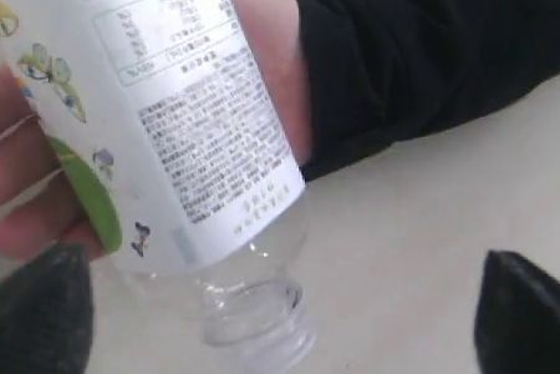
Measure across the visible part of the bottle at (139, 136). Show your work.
True size ≈ 5.9 cm
Edges: (64, 168), (264, 84)
Size in the image = √((264 - 64)² + (168 - 84)²) = 217 px
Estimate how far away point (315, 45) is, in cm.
22.9
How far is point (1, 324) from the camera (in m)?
0.086
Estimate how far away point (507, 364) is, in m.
0.107
